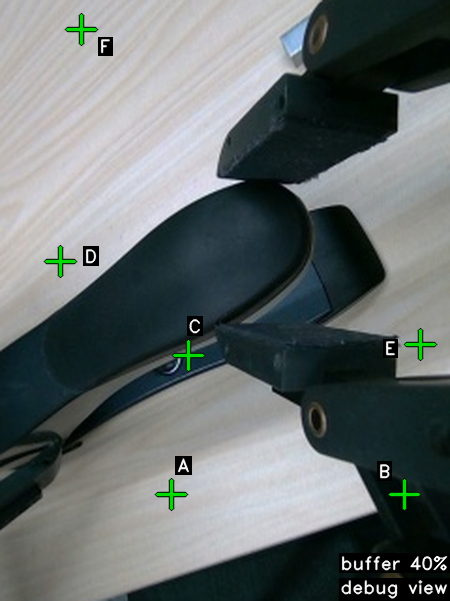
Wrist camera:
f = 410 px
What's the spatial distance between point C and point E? 0.109 m
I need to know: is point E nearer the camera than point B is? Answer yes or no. no
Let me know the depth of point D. 0.249 m
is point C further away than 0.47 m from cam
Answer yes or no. no
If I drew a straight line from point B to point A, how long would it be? 0.178 m
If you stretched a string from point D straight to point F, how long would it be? 0.144 m
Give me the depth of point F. 0.244 m
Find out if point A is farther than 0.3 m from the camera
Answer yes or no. no
